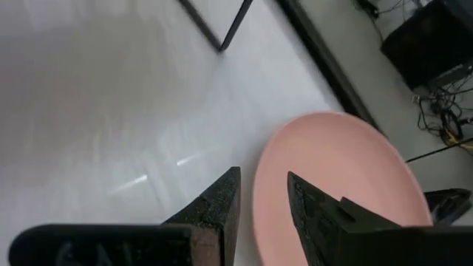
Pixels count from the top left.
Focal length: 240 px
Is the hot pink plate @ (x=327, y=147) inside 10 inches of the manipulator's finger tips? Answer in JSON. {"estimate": true}
